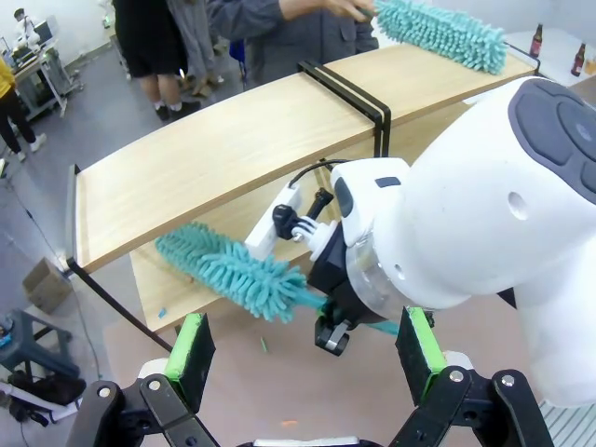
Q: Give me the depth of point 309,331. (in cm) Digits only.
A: 60.5
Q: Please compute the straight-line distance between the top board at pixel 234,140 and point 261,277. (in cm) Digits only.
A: 18.0
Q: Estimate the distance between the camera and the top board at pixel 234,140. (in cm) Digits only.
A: 42.5
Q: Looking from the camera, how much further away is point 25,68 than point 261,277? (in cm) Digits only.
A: 193.0
